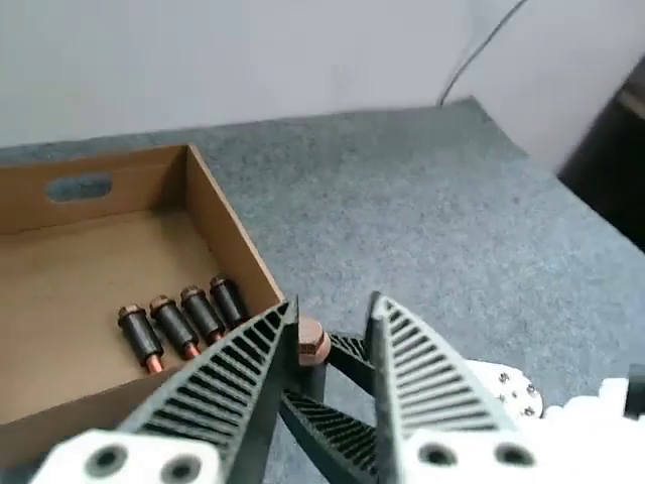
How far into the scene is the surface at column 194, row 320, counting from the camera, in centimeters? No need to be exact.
35 centimeters
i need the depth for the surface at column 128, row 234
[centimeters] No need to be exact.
40 centimeters
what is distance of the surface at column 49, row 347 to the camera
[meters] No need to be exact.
0.32 meters
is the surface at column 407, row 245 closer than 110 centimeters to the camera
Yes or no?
Yes
